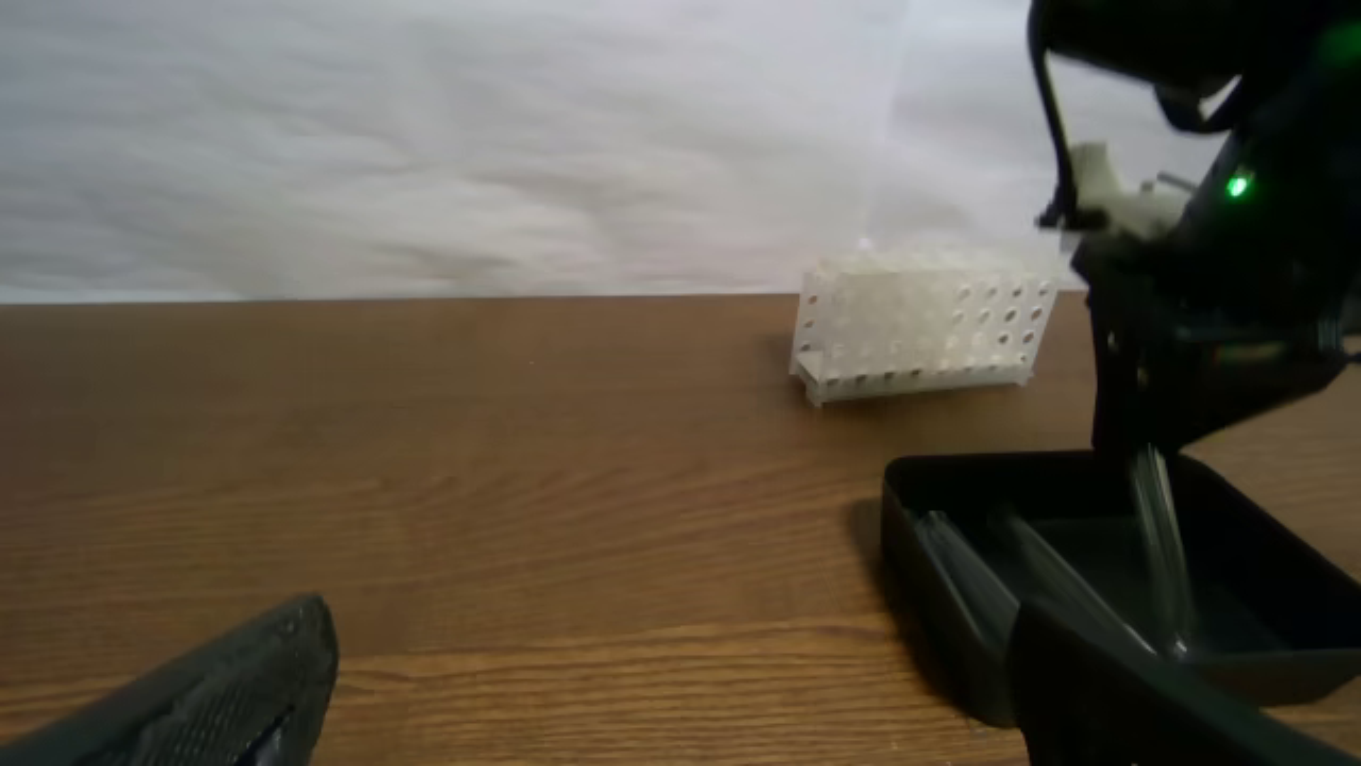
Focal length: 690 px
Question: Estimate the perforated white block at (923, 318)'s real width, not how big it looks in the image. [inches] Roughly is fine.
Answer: 4 in

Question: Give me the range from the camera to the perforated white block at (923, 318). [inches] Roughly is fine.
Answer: 19 in

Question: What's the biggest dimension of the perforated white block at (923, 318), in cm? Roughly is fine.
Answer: 18 cm

